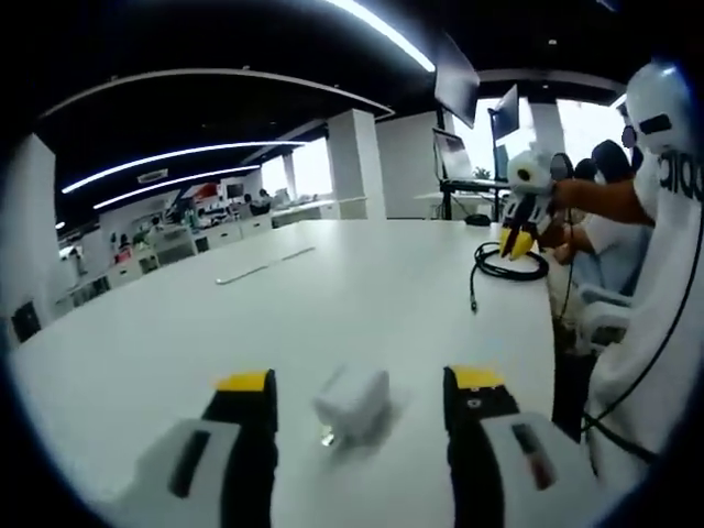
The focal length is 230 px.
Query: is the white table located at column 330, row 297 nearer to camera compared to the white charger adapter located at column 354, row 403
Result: no
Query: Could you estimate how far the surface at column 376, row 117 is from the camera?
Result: ~477 centimeters
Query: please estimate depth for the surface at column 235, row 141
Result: ~424 centimeters
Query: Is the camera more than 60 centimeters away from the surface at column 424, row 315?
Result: no
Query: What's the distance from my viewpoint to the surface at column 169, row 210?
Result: ~446 centimeters
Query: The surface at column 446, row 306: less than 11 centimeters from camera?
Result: no
